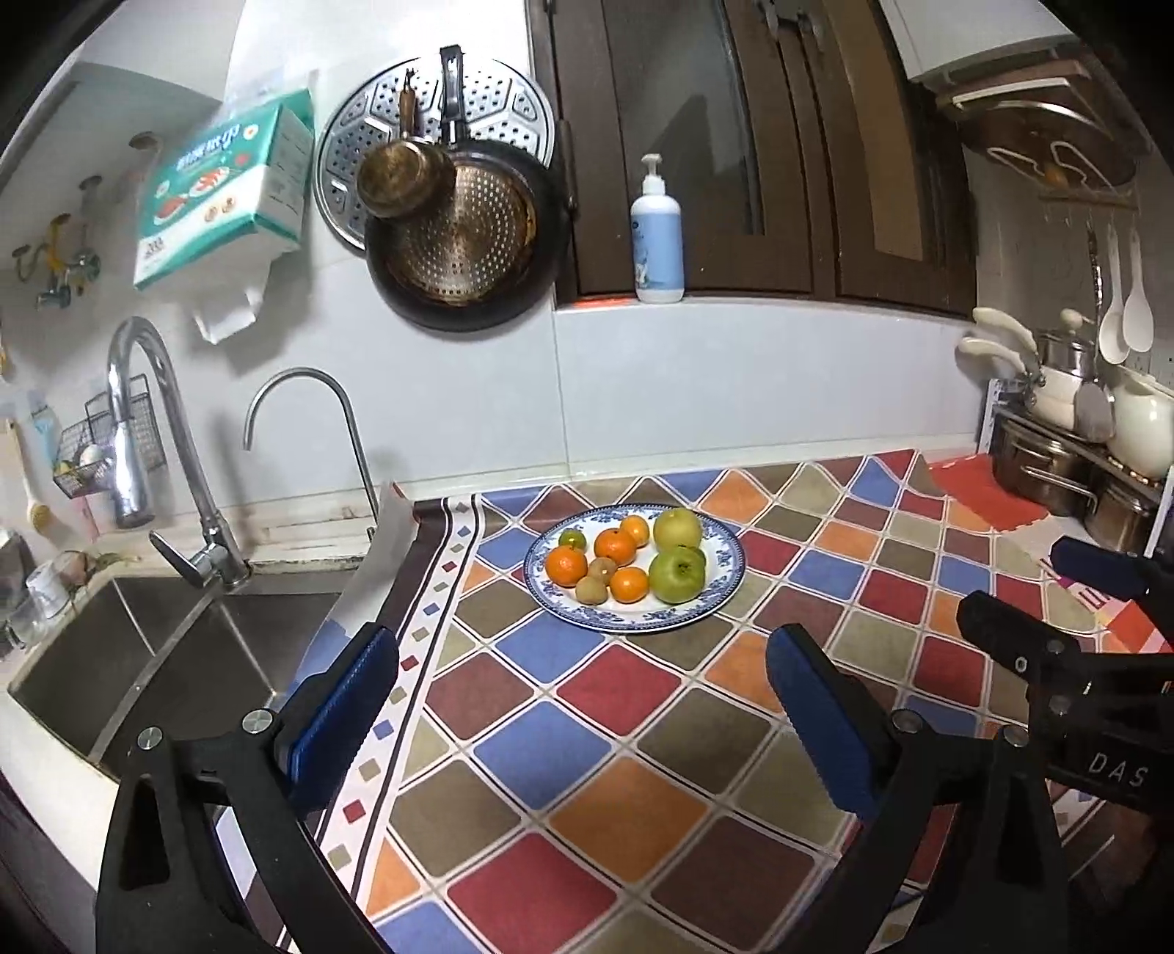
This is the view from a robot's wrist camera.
Drawing a vertical divider line midway between the green apple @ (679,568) and the tall faucet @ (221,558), which side of it is the tall faucet on, right or left?

left

After a horizontal flip of the picture, which one should I tell a viewer is the leftmost, the tall faucet or the green apple?

the green apple

